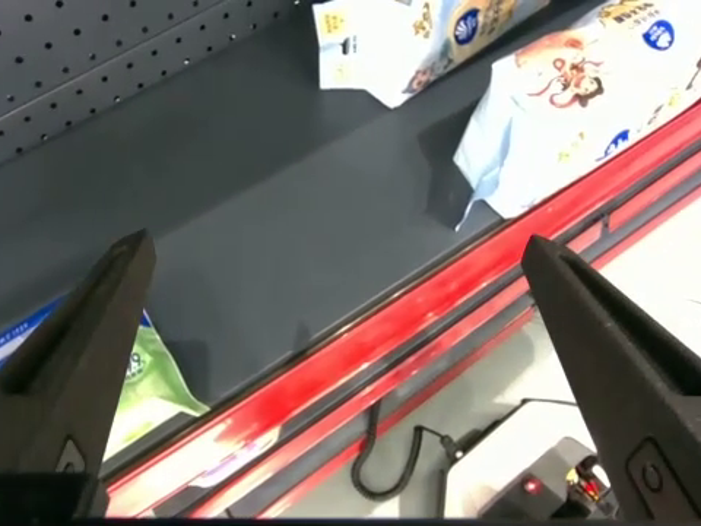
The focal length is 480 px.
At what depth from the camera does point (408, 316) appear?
1.210ft

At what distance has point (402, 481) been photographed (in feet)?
3.90

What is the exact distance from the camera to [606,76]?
321 millimetres

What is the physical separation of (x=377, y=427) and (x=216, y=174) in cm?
90.6

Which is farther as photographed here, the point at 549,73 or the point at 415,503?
the point at 415,503

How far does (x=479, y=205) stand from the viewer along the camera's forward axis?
39.5cm

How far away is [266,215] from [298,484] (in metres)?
0.84

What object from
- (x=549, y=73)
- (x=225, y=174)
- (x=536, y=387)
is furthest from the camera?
(x=536, y=387)

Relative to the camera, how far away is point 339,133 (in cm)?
41.9

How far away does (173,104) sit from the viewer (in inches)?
16.93

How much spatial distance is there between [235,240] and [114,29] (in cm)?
20.0

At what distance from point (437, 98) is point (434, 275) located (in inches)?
6.61

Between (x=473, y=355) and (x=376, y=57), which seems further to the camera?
(x=473, y=355)

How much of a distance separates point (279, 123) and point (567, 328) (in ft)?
1.17

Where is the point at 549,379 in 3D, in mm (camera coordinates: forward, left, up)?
(1307, -513, -303)

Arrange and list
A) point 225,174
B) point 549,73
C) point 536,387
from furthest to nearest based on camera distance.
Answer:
point 536,387 → point 225,174 → point 549,73

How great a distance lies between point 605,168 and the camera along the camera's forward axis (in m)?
0.41

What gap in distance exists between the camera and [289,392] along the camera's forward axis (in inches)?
13.43

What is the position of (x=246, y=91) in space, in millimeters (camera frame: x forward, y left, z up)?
(436, 96, 156)

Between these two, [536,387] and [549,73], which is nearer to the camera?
[549,73]

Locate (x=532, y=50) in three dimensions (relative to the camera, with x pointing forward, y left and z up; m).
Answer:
(0.328, -0.117, 0.138)

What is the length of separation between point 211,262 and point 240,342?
0.07 m

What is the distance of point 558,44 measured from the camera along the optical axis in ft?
1.07
